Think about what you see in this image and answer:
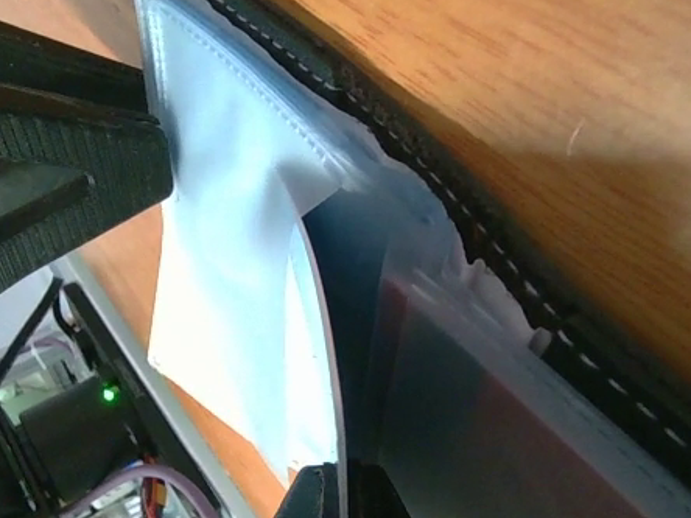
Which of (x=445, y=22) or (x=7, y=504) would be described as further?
(x=7, y=504)

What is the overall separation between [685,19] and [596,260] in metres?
0.024

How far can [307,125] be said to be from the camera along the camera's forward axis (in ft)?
0.266

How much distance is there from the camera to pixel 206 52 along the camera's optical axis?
0.310ft

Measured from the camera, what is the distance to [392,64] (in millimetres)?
74

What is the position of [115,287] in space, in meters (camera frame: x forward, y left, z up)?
(0.310, 0.117, -0.014)

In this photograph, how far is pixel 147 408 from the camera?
352 millimetres

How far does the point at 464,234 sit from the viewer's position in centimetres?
6.8

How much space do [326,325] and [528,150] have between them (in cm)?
3.5

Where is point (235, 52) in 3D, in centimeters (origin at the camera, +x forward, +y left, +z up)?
(9.1, 1.6, 3.0)

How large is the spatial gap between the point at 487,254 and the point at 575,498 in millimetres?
27

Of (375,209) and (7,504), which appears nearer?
(375,209)

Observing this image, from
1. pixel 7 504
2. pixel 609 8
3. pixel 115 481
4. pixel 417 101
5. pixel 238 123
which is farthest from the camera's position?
pixel 115 481

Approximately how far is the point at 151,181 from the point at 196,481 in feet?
0.838

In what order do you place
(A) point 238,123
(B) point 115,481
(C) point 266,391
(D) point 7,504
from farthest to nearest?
(B) point 115,481 > (D) point 7,504 > (C) point 266,391 > (A) point 238,123

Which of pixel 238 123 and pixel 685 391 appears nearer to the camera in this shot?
pixel 685 391

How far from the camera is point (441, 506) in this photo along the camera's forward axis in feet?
0.277

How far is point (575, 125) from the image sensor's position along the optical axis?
0.057 m

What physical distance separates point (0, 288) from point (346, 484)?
0.079 meters

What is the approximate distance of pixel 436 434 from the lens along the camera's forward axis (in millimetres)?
77

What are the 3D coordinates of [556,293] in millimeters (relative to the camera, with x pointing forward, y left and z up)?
(63, -22, -4)

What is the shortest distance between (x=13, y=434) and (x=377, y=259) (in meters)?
0.344

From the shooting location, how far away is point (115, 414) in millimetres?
360
